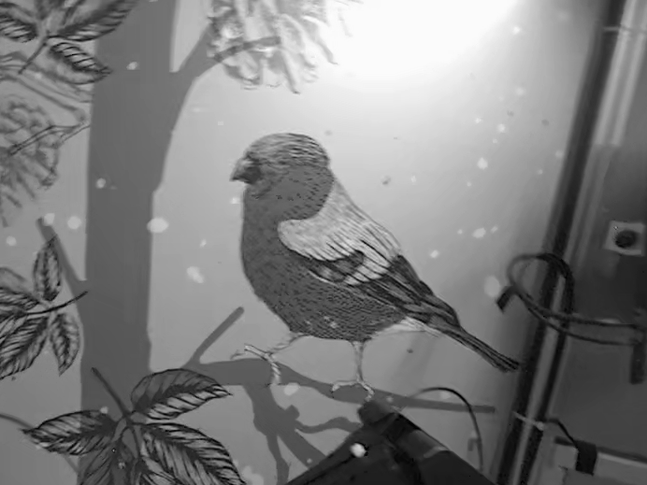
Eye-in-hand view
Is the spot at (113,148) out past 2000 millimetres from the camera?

Nope

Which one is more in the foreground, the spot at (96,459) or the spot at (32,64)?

The spot at (32,64)

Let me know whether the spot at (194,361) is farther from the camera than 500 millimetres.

Yep

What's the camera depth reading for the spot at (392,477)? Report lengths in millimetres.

Around 509 millimetres

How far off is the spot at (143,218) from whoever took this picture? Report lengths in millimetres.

Around 756 millimetres

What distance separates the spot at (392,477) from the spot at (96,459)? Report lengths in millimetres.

Around 460 millimetres

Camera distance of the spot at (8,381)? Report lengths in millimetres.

Around 736 millimetres

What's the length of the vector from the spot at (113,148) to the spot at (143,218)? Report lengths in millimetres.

Around 87 millimetres

